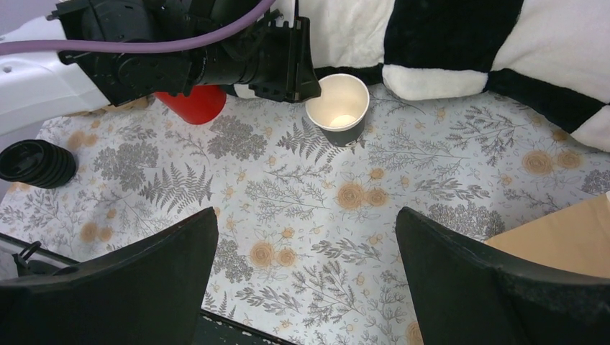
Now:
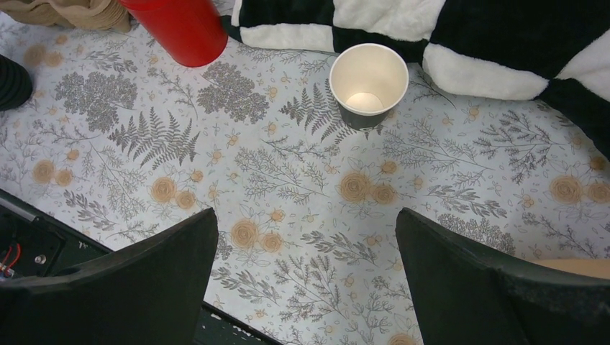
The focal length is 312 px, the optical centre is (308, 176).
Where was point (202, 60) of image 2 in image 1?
[208, 117]
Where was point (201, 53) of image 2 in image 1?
[206, 112]
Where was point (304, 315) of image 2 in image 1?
[325, 319]
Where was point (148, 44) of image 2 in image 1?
[163, 113]
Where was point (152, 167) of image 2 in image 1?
[177, 212]
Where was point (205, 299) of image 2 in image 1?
[234, 318]
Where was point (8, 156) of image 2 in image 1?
[60, 224]
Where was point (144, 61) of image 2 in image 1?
[161, 127]
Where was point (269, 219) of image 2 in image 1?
[281, 237]
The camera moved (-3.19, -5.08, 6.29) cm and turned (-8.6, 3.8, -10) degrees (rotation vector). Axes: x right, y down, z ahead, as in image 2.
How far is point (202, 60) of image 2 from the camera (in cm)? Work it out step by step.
In image 1: (208, 117)
Lens distortion: small
With the camera's turn undone = (208, 117) rotated by (8.6, -3.8, 10) degrees = (196, 45)
Disparity in y = 45 - 60 = -15 px
Pixels from centre = 45 - 176 = -131 px
Depth = (focal length * move down - pixels from centre * move ahead) / disparity = (312 * (-5.08) - (-131) * 6.29) / (-15) = (-1584.96 - (-823.99)) / (-15) = -760.97 / (-15) = 50.7 cm
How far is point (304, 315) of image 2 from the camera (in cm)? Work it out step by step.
In image 1: (325, 319)
Lens distortion: small
With the camera's turn undone = (325, 319) rotated by (8.6, -3.8, 10) degrees = (284, 265)
Disparity in y = 265 - 315 = -50 px
Pixels from centre = 265 - 176 = 89 px
Depth = (focal length * move down - pixels from centre * move ahead) / disparity = (312 * (-5.08) - 89 * 6.29) / (-50) = (-1584.96 - 559.81) / (-50) = -2144.77 / (-50) = 42.9 cm
